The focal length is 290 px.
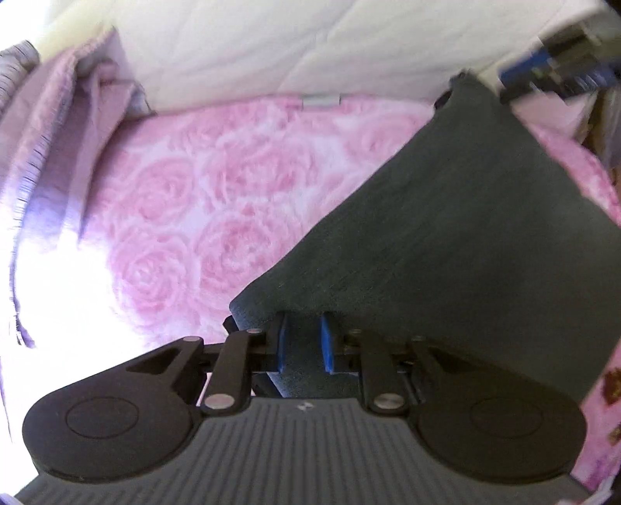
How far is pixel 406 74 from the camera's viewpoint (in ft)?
1.03

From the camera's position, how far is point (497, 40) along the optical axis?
220 millimetres

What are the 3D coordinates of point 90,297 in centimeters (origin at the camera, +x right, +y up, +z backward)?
(-27.3, -5.7, -28.3)

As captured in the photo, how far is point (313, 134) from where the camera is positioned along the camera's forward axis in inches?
12.77

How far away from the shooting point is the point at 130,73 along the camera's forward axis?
33.9 cm

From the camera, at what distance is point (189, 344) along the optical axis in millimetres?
89

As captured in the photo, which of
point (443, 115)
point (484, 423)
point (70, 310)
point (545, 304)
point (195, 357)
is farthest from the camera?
point (70, 310)

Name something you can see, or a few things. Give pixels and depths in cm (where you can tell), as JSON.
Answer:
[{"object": "dark grey garment", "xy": [458, 249], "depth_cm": 16.6}, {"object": "pink rose-patterned blanket", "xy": [202, 209], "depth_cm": 30.5}, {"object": "crumpled lilac striped cloth", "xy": [54, 128]}, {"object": "cream quilted duvet", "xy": [271, 43], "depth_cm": 30.7}]

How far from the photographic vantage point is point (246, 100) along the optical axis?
15.23 inches

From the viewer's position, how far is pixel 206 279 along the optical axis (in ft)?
0.87

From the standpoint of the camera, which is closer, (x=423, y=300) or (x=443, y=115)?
(x=423, y=300)

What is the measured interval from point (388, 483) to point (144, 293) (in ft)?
0.99

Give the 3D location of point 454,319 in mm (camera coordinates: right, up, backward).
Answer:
(89, -41, -155)

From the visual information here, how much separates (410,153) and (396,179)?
29mm

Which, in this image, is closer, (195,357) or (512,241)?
(195,357)

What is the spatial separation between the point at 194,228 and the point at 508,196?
11.86 inches

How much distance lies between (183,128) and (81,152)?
171mm

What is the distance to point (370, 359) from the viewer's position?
0.08 m
